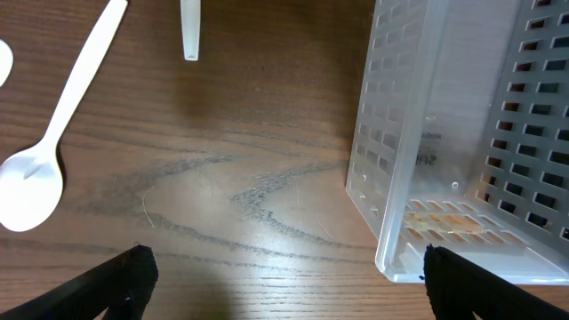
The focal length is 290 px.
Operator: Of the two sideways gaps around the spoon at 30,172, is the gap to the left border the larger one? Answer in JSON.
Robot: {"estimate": "no"}
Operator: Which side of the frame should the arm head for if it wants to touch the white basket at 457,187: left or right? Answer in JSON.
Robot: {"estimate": "right"}
